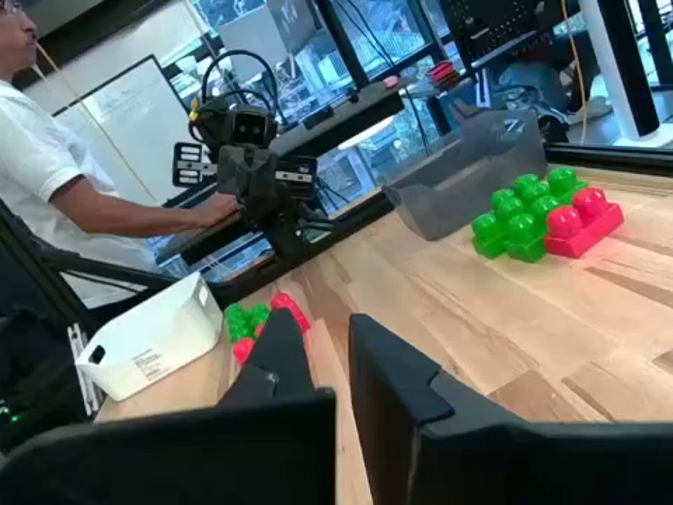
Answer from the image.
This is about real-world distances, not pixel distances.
Question: How far is point (532, 333) to point (600, 107)? Roughly is fine.
Answer: 3.2 meters

Question: Is distance camera to point (603, 114) smaller than 6.2 meters? (Y/N)
Answer: Y

Question: please estimate depth for point (114, 80)
Roughly is fine.
Answer: 3.0 meters

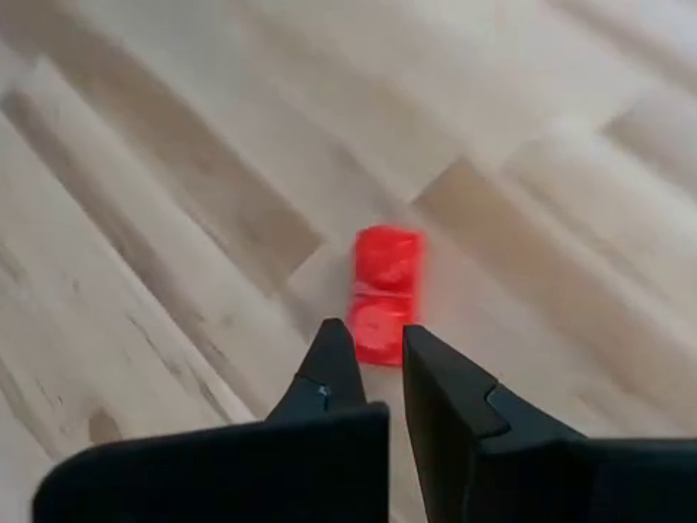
Question: How far is point (632, 164) to point (424, 366)? Roughly is fine.
Answer: 0.2 meters

Question: Is distance camera to point (468, 79) smaller than 0.58 meters? (Y/N)
Answer: Y

Question: please estimate depth for point (632, 164)
Roughly is fine.
Answer: 0.2 meters

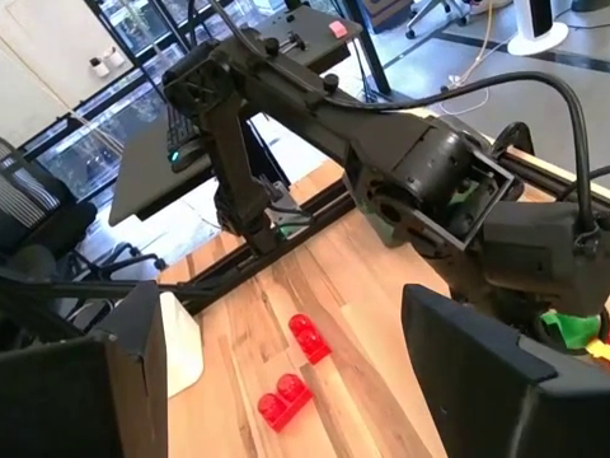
Question: How far is point (83, 222) to point (195, 237)? Roughly is fine.
Answer: 0.7 meters

Question: Is distance camera to point (393, 149) smaller than 0.12 meters? (Y/N)
Answer: N

Question: please estimate depth for point (195, 237)
Roughly is fine.
Answer: 2.6 meters

